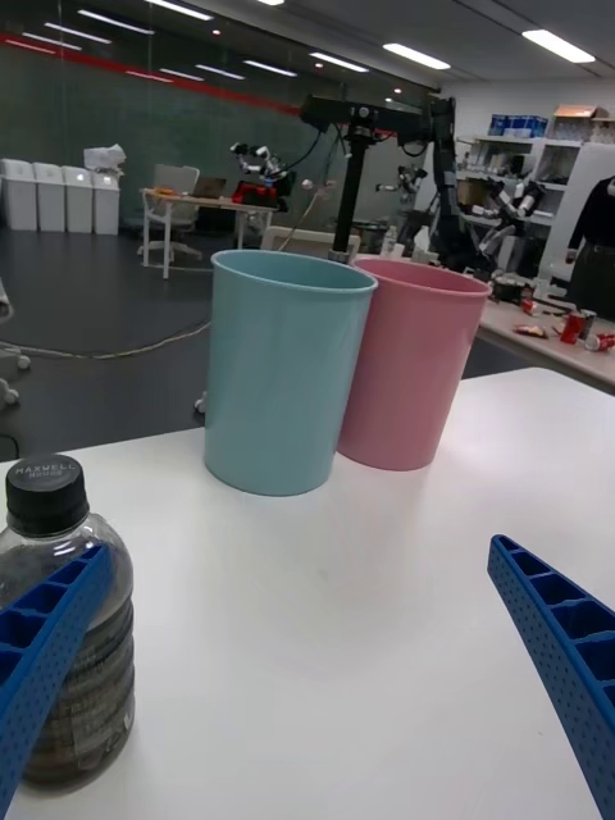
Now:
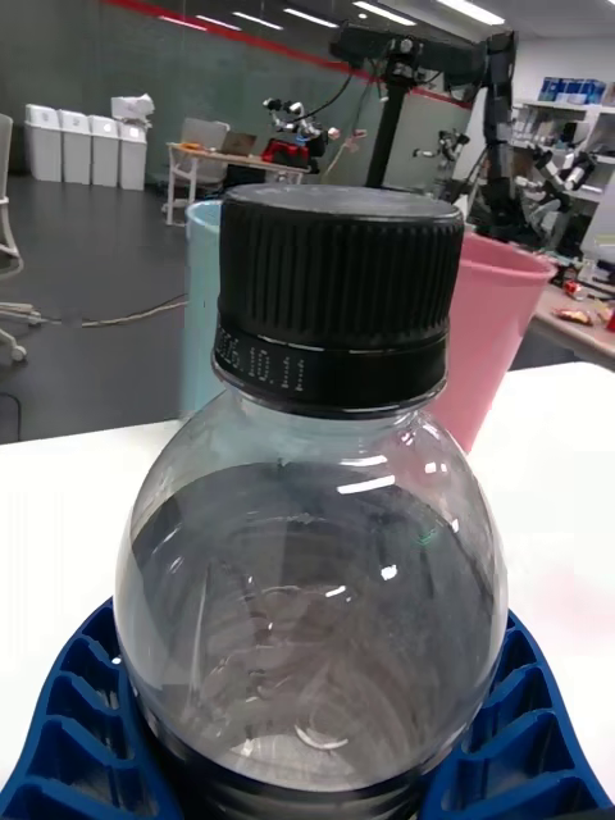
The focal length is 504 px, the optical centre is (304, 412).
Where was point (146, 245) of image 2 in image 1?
[125, 287]
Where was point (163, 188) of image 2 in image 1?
[138, 232]
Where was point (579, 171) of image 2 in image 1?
[530, 198]
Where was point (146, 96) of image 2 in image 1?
[117, 146]
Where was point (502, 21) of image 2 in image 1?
[449, 66]
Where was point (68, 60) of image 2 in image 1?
[40, 116]
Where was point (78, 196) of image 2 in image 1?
[54, 243]
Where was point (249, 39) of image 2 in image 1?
[213, 89]
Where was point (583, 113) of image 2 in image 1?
[529, 146]
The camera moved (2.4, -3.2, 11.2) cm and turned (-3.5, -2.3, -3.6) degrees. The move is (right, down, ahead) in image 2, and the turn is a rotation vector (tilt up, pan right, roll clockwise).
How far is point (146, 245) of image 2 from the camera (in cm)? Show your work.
Same point in image 1: (125, 287)
Lens distortion: small
Corrected for the turn = (125, 287) rotated by (3.5, 2.3, 3.6) degrees = (154, 245)
Disparity in x = 154 - 146 = 8 px, too small to triangulate
Depth ≈ 416.1 cm
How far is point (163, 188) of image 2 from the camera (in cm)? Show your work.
Same point in image 1: (138, 232)
Lens distortion: small
Corrected for the turn = (138, 232) rotated by (3.5, 2.3, 3.6) degrees = (169, 189)
Disparity in x = 169 - 163 = 6 px, too small to triangulate
Depth ≈ 615.0 cm
